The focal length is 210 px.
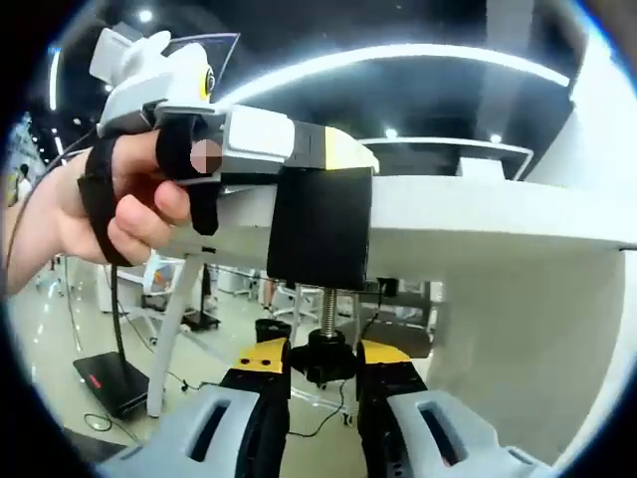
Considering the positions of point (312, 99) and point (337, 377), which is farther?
point (312, 99)

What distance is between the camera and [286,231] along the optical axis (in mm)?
97

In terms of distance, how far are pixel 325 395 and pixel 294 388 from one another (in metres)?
0.184

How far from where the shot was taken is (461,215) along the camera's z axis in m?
0.070

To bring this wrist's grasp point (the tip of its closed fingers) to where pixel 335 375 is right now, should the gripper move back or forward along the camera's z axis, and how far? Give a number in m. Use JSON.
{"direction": "back", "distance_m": 0.034}

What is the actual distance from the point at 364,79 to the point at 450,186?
2756mm

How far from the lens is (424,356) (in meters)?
0.683

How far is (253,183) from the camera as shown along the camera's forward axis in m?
0.115

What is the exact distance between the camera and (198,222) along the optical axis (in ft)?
0.331

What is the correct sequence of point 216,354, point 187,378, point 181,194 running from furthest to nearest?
point 216,354 > point 187,378 > point 181,194

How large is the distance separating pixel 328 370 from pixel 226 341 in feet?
5.647

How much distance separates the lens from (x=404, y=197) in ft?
0.267

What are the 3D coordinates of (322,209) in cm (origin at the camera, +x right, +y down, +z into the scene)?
(-0.2, -1.3, 9.2)

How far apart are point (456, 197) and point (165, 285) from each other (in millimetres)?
1561

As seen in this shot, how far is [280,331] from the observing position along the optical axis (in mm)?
1260

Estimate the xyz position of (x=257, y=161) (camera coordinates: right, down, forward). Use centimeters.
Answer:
(-3.1, -3.4, 8.3)

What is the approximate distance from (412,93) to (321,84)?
1.164 meters

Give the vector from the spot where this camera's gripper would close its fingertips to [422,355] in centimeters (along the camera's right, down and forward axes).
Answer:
(36.6, 40.8, 56.4)

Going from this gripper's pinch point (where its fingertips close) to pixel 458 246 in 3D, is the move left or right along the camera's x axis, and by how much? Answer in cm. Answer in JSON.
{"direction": "right", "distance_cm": 5.7}

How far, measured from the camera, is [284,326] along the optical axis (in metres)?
1.355

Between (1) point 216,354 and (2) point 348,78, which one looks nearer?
(1) point 216,354

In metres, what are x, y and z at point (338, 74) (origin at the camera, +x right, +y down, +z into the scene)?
(0.127, -2.009, 1.978)

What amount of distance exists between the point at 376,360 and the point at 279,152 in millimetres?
101

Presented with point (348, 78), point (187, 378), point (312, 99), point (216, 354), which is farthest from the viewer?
point (312, 99)

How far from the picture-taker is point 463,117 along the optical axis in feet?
6.906

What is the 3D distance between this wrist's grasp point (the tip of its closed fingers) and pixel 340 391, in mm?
1111

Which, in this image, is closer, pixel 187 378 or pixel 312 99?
pixel 187 378
